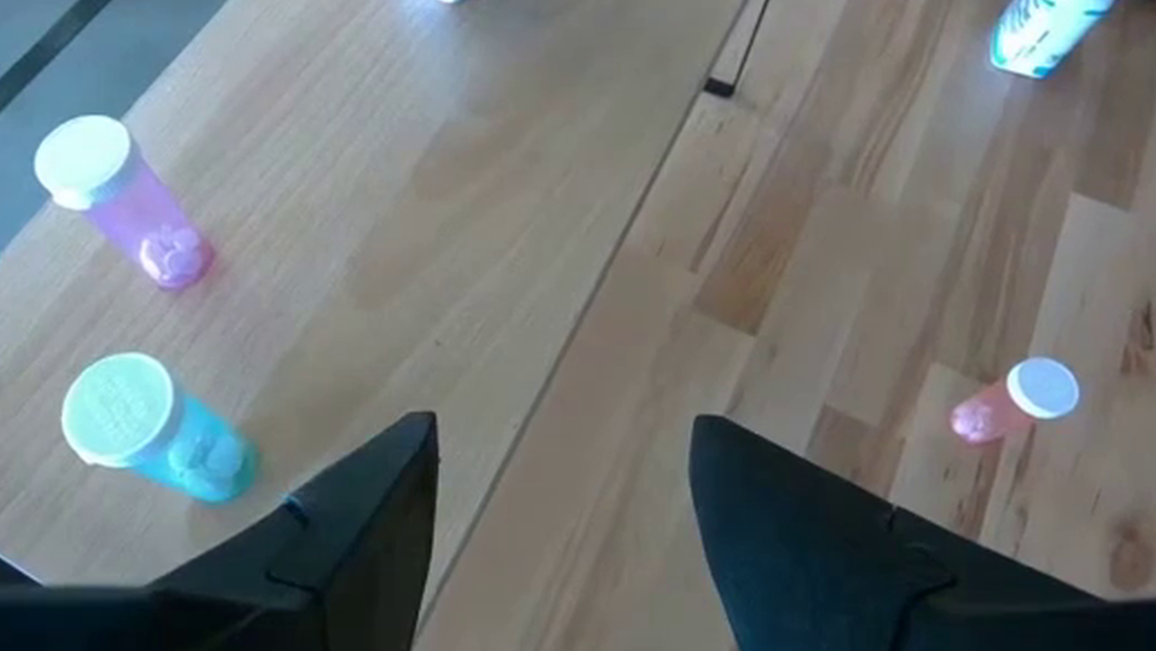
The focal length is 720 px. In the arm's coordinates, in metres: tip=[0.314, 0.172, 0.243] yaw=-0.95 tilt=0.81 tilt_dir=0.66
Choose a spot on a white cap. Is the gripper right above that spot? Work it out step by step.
White cap: pixel (1041, 384)
Going straight down, the gripper lands at: (560, 606)
Gap right in the picture ≈ 0.214 m
Gap up in the picture ≈ 0.084 m
Picture right, in the arm's axes = (cos(yaw), sin(yaw)) = (cos(-0.95), sin(-0.95)) = (0.582, -0.813)
Picture up, in the arm's axes = (-sin(yaw), cos(yaw)) = (0.813, 0.582)
Move = gap right × picture right + gap up × picture up = 0.214 × (0.582, -0.813) + 0.084 × (0.813, 0.582) = (0.193, -0.125) m
New position = tip + move = (0.314, 0.172) + (0.193, -0.125) = (0.507, 0.047) m
Distance to move = √(0.193² + (-0.125)²) = 0.230 m
Lined up (within 0.02 m)? 0.230 ≥ 0.02, so no
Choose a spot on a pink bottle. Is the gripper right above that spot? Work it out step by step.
Pink bottle: pixel (96, 176)
Going straight down, the gripper lands at: (560, 606)
Gap right in the picture ≈ -0.124 m
Gap up in the picture ≈ 0.090 m
Picture right, in the arm's axes = (cos(yaw), sin(yaw)) = (cos(-0.95), sin(-0.95)) = (0.582, -0.813)
Picture up, in the arm's axes = (-sin(yaw), cos(yaw)) = (0.813, 0.582)
Move = gap right × picture right + gap up × picture up = -0.124 × (0.582, -0.813) + 0.090 × (0.813, 0.582) = (0.001, 0.153) m
New position = tip + move = (0.314, 0.172) + (0.001, 0.153) = (0.315, 0.325) m
Distance to move = √(0.001² + 0.153²) = 0.153 m
Lined up (within 0.02 m)? 0.153 ≥ 0.02, so no
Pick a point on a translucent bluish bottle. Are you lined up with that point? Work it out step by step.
Translucent bluish bottle: pixel (140, 428)
Going straight down, the gripper lands at: (560, 606)
Gap right in the picture ≈ -0.096 m
Gap up in the picture ≈ 0.020 m
Picture right, in the arm's axes = (cos(yaw), sin(yaw)) = (cos(-0.95), sin(-0.95)) = (0.582, -0.813)
Picture up, in the arm's axes = (-sin(yaw), cos(yaw)) = (0.813, 0.582)
Move = gap right × picture right + gap up × picture up = -0.096 × (0.582, -0.813) + 0.020 × (0.813, 0.582) = (-0.040, 0.090) m
New position = tip + move = (0.314, 0.172) + (-0.040, 0.090) = (0.274, 0.262) m
Distance to move = √((-0.040)² + 0.090²) = 0.098 m
Lined up (within 0.02 m)? 0.098 ≥ 0.02, so no
